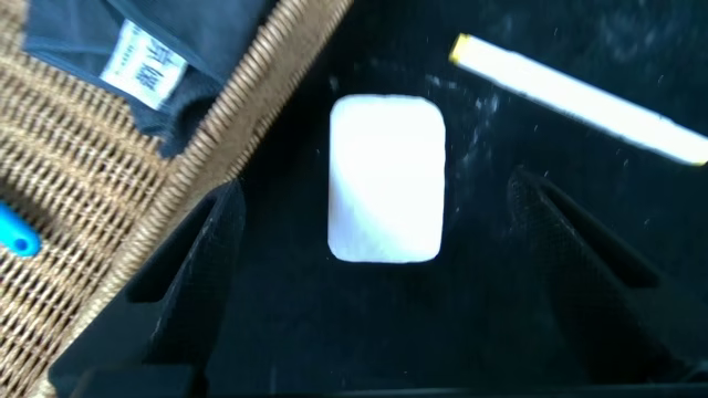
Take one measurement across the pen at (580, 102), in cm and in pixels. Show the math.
Physical size ≈ 2.0 cm
Edges: (574, 118), (589, 84)
Size in the image = √((589 - 574)² + (118 - 84)²) = 37 px
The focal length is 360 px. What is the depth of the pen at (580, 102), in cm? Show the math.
Distance from the camera = focal length × physical size / size in the image = 360 × 2.0 / 37 = 19.5 cm
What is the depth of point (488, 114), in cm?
20.1
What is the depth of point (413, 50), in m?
0.197
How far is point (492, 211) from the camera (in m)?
0.205
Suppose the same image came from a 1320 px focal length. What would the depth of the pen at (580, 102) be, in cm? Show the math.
Distance from the camera = focal length × physical size / size in the image = 1320 × 2.0 / 37 = 71.4 cm
